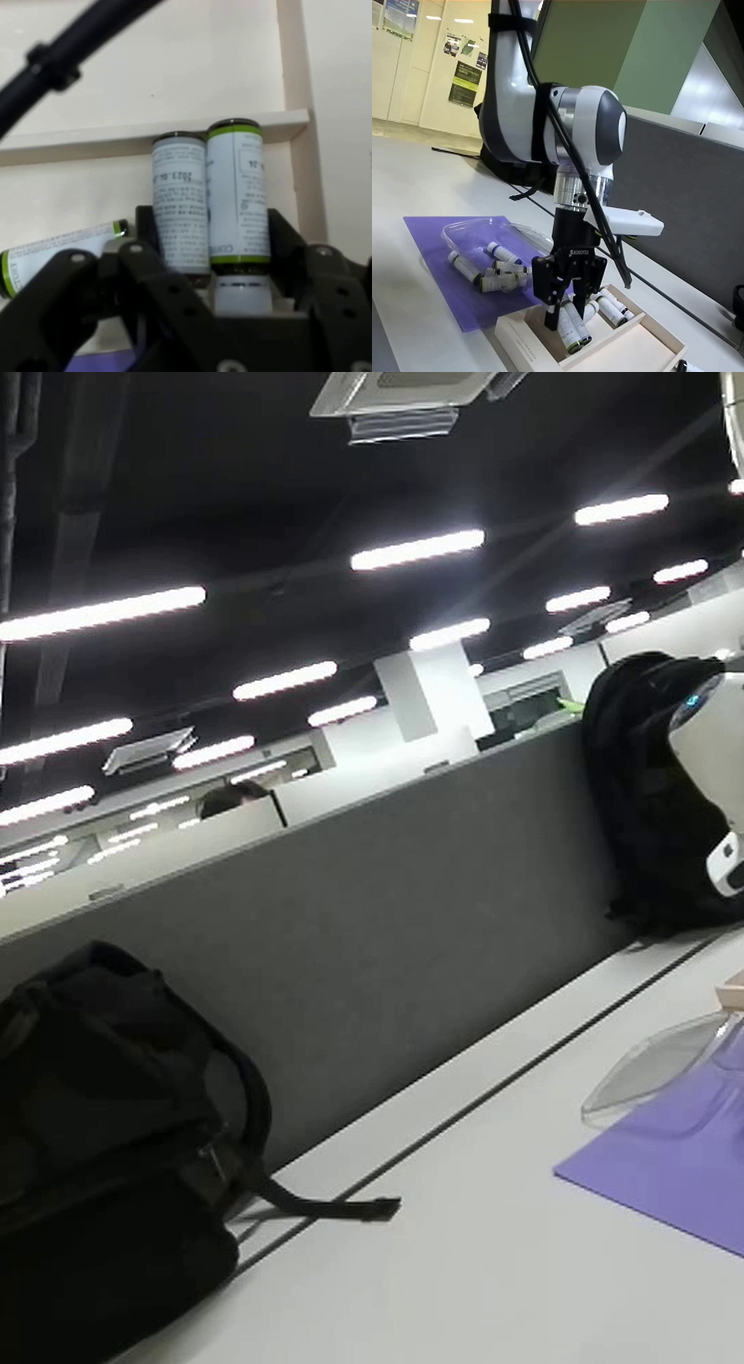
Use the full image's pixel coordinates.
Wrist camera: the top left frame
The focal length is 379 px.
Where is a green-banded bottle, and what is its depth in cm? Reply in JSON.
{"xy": [239, 191], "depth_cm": 15.6}
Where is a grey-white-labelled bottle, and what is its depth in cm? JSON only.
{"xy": [179, 201], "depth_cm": 15.9}
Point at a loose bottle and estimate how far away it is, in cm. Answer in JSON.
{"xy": [31, 260], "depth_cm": 17.8}
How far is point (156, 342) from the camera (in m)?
0.089
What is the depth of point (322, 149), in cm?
17.3
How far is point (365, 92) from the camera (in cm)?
17.5
